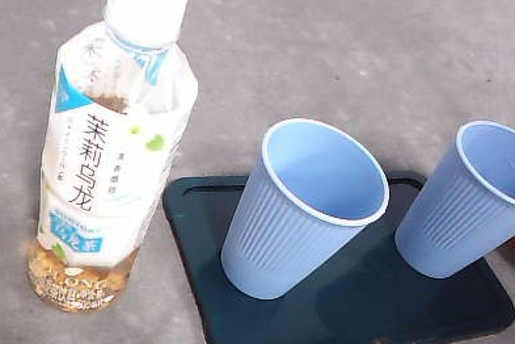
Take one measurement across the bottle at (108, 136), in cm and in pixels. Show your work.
Real span ≈ 5.9 cm
Opposite edges: (48, 127), (176, 147)
Apparent span = √((176 - 48)² + (147 - 127)²) = 130 px
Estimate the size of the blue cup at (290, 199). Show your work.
Real span ≈ 11.7 cm
Opposite edges: (222, 256), (359, 144)
Apparent span = √((359 - 222)² + (256 - 144)²) = 177 px
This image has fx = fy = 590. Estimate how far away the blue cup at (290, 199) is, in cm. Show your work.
Distance from the camera = focal length × real span / apparent span = 590 × 11.7 / 177 = 39.0 cm
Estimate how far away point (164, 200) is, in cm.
44.3
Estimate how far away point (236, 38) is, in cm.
60.2
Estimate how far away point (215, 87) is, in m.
0.55
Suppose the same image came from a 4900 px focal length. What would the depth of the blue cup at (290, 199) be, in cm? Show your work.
Distance from the camera = focal length × real span / apparent span = 4900 × 11.7 / 177 = 323.9 cm
